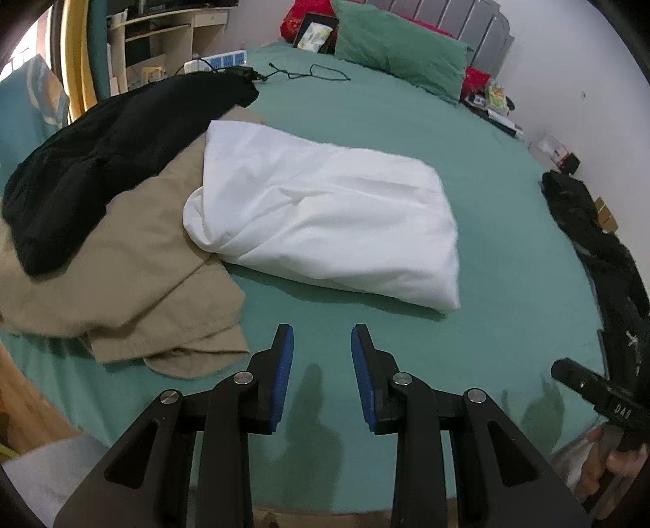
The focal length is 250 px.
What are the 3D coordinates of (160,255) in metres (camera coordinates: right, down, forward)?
(-0.102, -0.006, 0.134)

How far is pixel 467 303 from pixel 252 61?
0.879 m

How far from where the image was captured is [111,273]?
107mm

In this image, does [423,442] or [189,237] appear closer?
[423,442]

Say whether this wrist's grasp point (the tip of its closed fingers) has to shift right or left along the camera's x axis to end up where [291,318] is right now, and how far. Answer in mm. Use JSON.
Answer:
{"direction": "left", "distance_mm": 24}

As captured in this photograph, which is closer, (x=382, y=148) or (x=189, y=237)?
(x=189, y=237)

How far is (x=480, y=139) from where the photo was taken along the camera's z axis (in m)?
0.625

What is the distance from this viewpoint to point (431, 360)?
7.58 inches

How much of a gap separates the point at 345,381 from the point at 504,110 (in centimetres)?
156.2

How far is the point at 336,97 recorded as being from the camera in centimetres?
47.8

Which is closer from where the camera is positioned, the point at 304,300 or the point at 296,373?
the point at 296,373

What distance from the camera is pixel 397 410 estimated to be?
6.6 centimetres

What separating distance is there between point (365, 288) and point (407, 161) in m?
0.155

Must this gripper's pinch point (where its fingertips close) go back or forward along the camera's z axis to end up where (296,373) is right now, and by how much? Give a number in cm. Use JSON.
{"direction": "forward", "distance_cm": 3.6}

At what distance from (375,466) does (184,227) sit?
22.0 centimetres

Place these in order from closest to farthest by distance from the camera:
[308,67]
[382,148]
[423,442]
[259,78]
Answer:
[423,442]
[382,148]
[259,78]
[308,67]

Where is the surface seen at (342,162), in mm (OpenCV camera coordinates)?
(20, -103, 236)

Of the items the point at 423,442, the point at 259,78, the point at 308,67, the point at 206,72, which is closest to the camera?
the point at 423,442

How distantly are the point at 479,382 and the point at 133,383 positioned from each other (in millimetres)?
294

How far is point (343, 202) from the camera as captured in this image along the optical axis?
0.204 meters

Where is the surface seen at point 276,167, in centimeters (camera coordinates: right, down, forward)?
(-3.9, -8.4, 20.1)

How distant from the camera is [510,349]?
0.215 meters

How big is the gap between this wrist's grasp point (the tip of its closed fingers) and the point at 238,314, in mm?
69

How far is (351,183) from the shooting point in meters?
0.221

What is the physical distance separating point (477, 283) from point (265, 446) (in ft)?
0.892

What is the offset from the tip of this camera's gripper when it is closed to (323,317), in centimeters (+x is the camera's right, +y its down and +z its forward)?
(0.2, 0.5, 6.4)

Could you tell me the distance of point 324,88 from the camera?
0.509 m
